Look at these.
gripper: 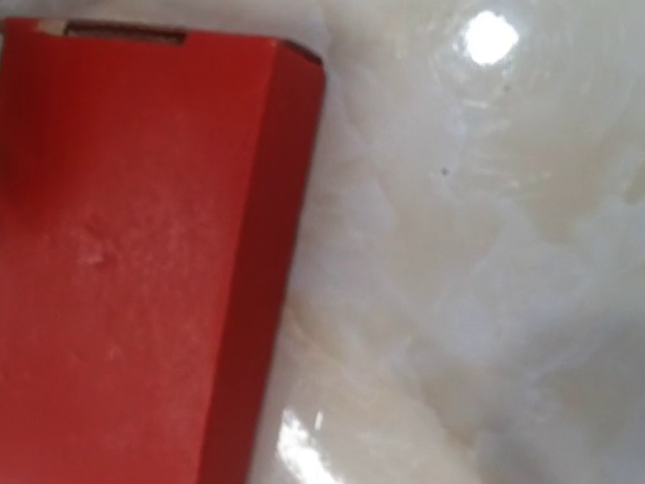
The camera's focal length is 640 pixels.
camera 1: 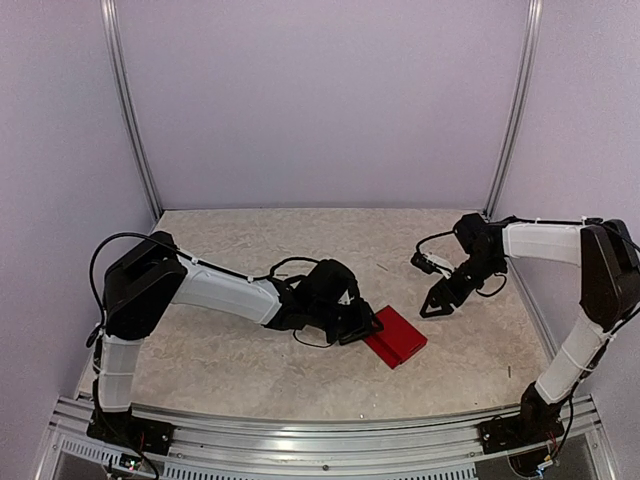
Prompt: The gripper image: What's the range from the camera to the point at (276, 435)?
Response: 155 mm.

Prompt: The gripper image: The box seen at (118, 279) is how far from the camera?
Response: 138 mm.

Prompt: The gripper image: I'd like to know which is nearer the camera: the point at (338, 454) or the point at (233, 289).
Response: The point at (233, 289).

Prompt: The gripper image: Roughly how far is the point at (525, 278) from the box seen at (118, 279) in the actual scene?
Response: 90 mm.

